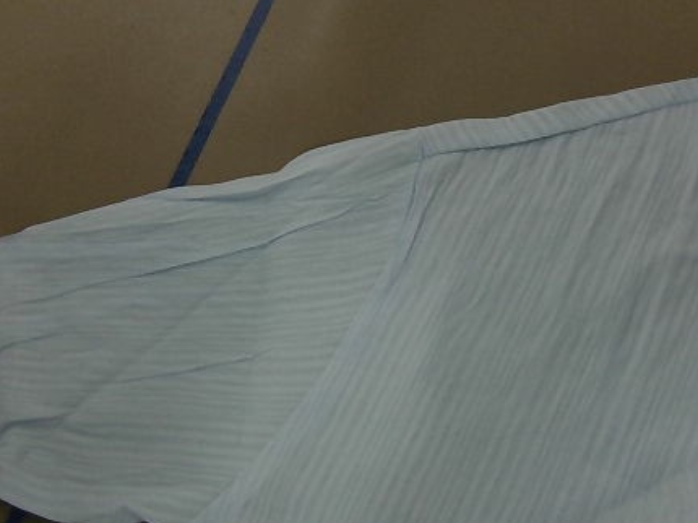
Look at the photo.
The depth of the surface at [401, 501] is 31.6 cm.
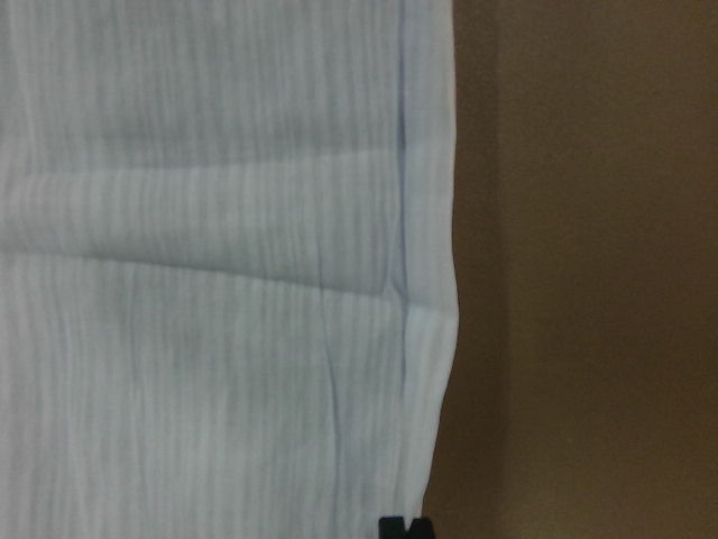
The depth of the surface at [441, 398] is 16.1 cm.
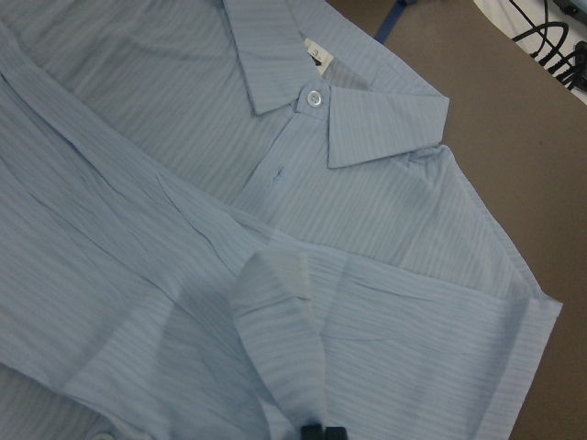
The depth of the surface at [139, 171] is 26.1 cm.
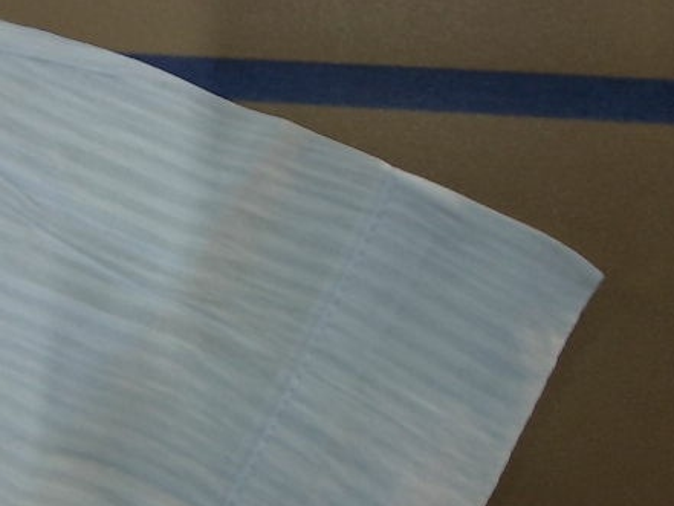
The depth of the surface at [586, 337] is 16.0 cm.
